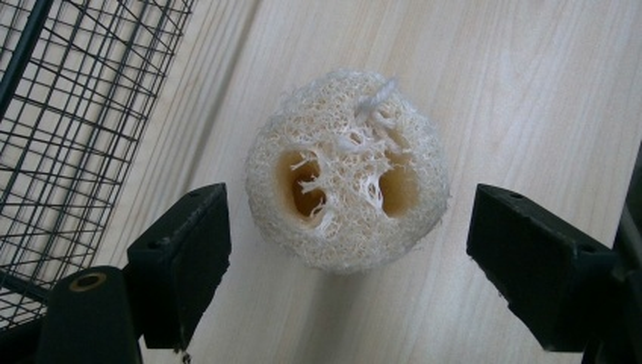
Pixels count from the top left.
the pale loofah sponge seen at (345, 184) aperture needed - 5.8 centimetres
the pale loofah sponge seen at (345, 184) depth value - 9.9 centimetres
